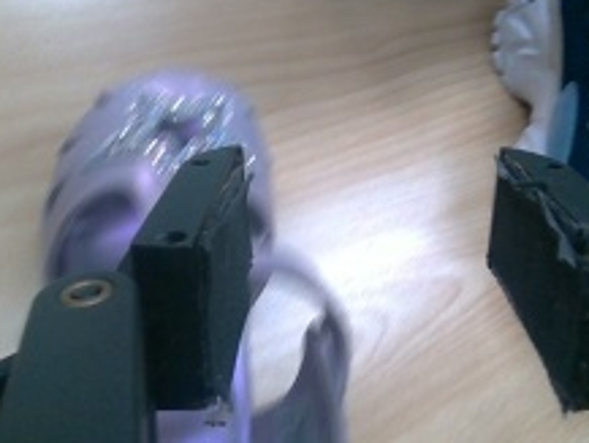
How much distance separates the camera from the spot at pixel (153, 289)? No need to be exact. Approximately 0.08 metres.
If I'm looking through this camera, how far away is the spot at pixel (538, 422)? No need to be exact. 0.21 metres.
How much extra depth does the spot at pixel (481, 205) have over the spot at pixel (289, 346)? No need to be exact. Looks like 0.06 metres.
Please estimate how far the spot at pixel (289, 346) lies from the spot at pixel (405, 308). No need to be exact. They're about 0.05 metres apart.
